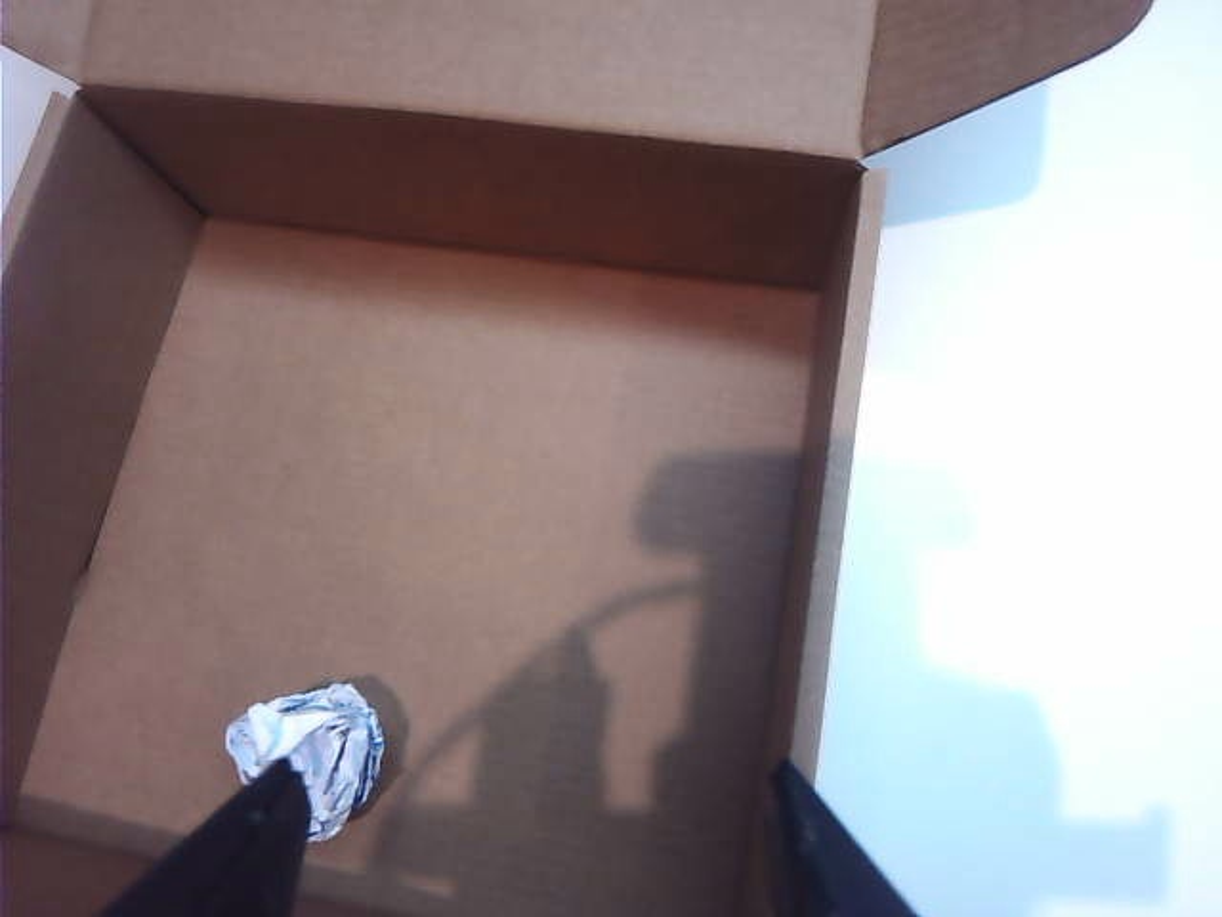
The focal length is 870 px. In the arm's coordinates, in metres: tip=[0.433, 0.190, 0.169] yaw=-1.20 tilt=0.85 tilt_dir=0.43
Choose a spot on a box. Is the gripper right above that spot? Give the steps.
Box: at (434, 325)
Where the gripper would land: (626, 754)
Error right in the picture: about -0.058 m
Error up in the picture: about 0.117 m
Picture right, in the arm's axes = (cos(yaw), sin(yaw)) = (cos(-1.20), sin(-1.20)) = (0.362, -0.932)
Picture up, in the arm's axes = (-sin(yaw), cos(yaw)) = (0.932, 0.362)
Move = error right * picture right + error up * picture up = -0.058 * (0.362, -0.932) + 0.117 * (0.932, 0.362) = (0.088, 0.096) m
Goal = tip + move = (0.433, 0.190) + (0.088, 0.096) = (0.521, 0.286) m
Length of the move = sqrt(0.088^2 + 0.096^2) = 0.130 m
Lined up (within 0.02 m)? 0.130 >= 0.02, so no
